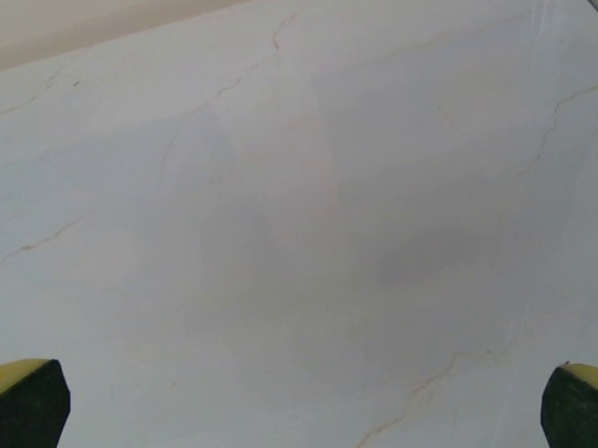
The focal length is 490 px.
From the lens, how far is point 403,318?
0.27 metres

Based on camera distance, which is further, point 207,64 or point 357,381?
point 207,64

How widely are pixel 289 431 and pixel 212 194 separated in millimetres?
164

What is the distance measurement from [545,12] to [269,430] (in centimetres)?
35.7

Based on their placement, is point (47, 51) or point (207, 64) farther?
point (47, 51)

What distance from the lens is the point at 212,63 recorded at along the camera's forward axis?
41.6 centimetres

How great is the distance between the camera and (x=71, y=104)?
0.43 meters

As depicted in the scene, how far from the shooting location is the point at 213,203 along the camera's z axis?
33.4 cm

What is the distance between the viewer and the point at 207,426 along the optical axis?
25.5 centimetres

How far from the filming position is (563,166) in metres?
0.29

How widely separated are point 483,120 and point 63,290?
302 mm

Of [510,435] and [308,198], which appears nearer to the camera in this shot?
[510,435]

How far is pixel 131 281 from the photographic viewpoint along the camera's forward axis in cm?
31.3

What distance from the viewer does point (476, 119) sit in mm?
327

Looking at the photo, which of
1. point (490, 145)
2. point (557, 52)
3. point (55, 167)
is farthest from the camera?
point (55, 167)

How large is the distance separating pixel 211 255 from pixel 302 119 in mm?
124

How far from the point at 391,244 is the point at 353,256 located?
0.079 ft

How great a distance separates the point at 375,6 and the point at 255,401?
0.33 metres

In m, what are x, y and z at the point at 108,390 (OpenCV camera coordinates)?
(-0.108, 0.094, 0.277)

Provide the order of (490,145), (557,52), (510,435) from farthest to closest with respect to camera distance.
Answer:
(557,52) > (490,145) > (510,435)

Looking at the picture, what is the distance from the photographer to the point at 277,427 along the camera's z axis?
0.25 m

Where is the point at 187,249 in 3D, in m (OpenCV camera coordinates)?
(-0.072, 0.016, 0.317)

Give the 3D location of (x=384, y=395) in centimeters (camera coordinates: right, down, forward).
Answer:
(4.3, 8.6, 24.6)
